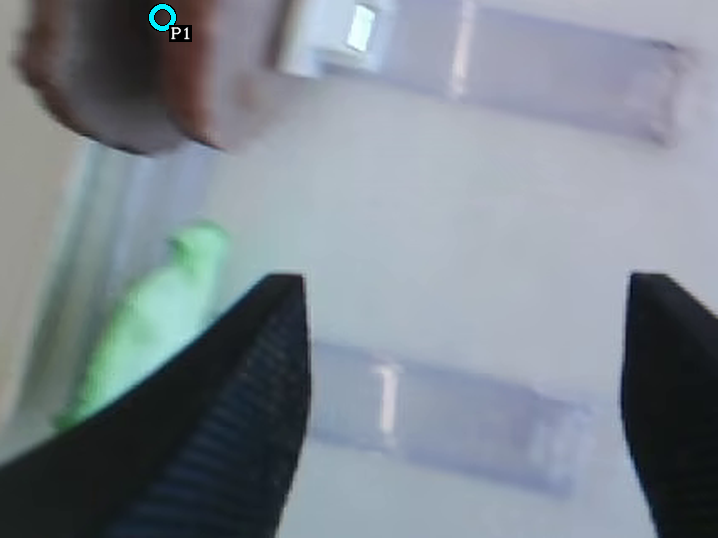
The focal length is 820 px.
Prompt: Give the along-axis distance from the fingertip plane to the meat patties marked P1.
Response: 0.084 m

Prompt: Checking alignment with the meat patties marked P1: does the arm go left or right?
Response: left

